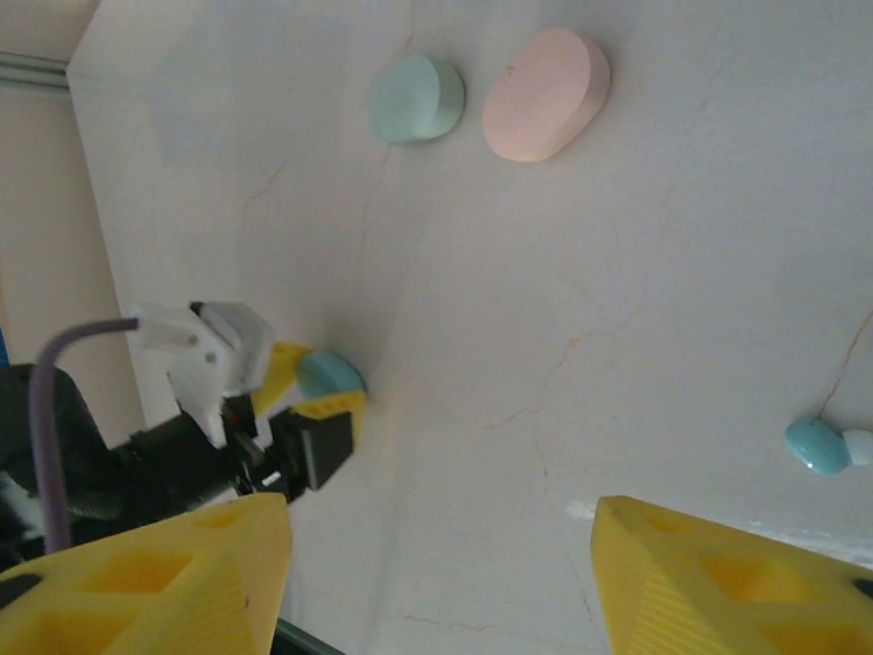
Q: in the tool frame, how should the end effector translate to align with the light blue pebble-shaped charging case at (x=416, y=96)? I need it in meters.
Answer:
left by 0.012 metres; up by 0.055 metres
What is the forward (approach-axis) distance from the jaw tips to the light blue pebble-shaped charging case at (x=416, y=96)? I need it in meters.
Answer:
~0.229 metres
